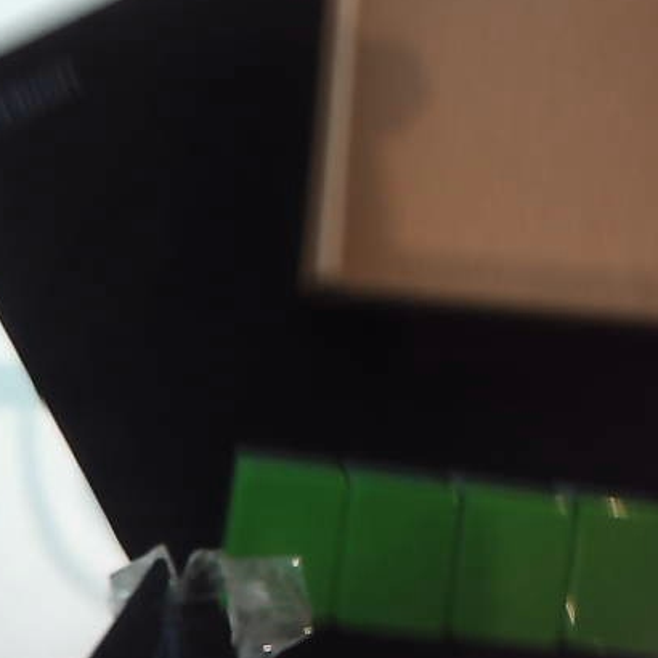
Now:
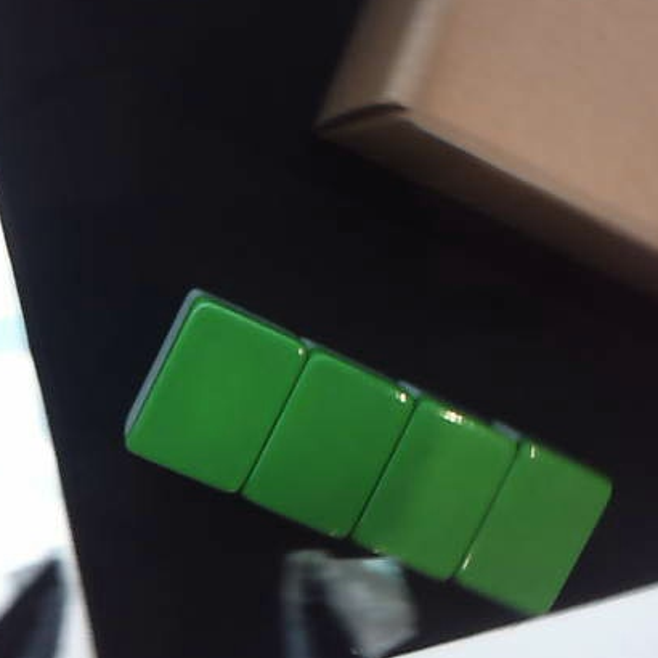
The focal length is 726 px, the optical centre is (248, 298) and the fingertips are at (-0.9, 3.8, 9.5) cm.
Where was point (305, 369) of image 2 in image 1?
[352, 503]
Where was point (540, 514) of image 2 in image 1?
[622, 563]
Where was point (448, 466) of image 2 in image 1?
[514, 546]
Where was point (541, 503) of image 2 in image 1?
[619, 553]
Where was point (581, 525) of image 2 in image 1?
out of view
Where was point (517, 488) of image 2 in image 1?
[591, 548]
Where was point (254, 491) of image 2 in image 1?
[346, 614]
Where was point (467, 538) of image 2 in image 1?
[558, 603]
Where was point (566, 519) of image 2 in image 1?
[651, 561]
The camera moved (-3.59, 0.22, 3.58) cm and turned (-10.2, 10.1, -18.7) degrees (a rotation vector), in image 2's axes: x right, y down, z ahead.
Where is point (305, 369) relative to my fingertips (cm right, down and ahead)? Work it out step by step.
Same point in image 1: (352, 503)
Lens distortion: small
Corrected for the turn = (352, 503) rotated by (10.2, -10.1, 18.7) degrees = (176, 371)
Parallax in x = 176 - 305 = -129 px
Pixels from centre = 176 - 248 = -72 px
Depth = (focal length × move right - pixels from centre × move ahead) / parallax = (726 × (-3.59) - (-72) × 3.58) / (-129) = (-2606.34 - (-257.76)) / (-129) = -2348.58 / (-129) = 18.2 cm
Right of the camera = (x - centre x) × depth / focal length = (305 - 248) × 18.2 / 726 = 1.4 cm
Down from the camera = (y - centre y) × depth / focal length = (369 - 298) × 18.2 / 726 = 1.8 cm
From the fingertips = (right, down, depth) - fingertips = (1.4, 1.8, 18.2) - (-0.9, 3.8, 9.5) = (2.3, -2.0, 8.7) cm
If I closed now, would that point be between the fingertips? no
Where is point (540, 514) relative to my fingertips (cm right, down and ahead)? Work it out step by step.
Same point in image 1: (622, 563)
Lens distortion: small
Corrected for the turn = (622, 563) rotated by (10.2, -10.1, 18.7) degrees = (387, 488)
Parallax in x = 387 - 540 = -153 px
Pixels from centre = 387 - 248 = 139 px
Depth = (focal length × move right - pixels from centre × move ahead) / parallax = (726 × (-3.59) - 139 × 3.58) / (-153) = (-2606.34 - 497.62) / (-153) = -3103.96 / (-153) = 20.3 cm
Right of the camera = (x - centre x) × depth / focal length = (540 - 248) × 20.3 / 726 = 8.2 cm
Down from the camera = (y - centre y) × depth / focal length = (514 - 298) × 20.3 / 726 = 6.0 cm
From the fingertips = (right, down, depth) - fingertips = (8.2, 6.0, 20.3) - (-0.9, 3.8, 9.5) = (9.1, 2.2, 10.8) cm
If I closed now, would that point be between the fingertips? no
